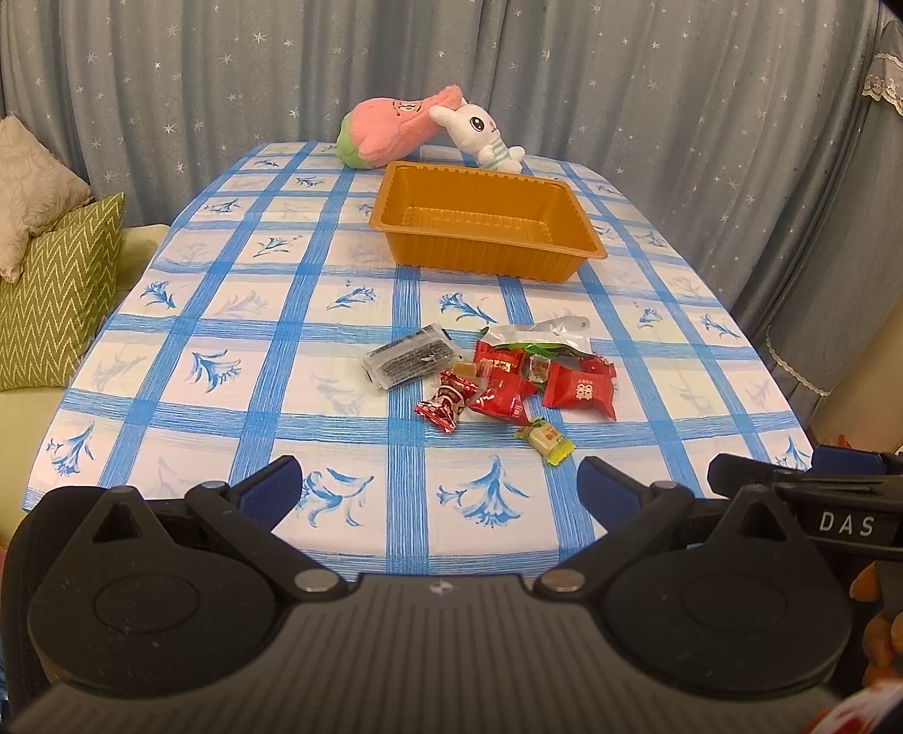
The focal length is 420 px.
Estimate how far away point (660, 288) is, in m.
0.53
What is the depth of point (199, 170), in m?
0.88
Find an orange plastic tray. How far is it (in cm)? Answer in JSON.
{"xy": [446, 217], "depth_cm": 58.5}
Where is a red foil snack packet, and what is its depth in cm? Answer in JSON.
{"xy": [569, 388], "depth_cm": 35.1}
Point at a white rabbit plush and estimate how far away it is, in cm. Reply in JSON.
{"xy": [472, 128], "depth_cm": 63.8}
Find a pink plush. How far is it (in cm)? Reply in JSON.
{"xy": [381, 131], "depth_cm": 63.4}
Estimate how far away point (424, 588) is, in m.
0.06
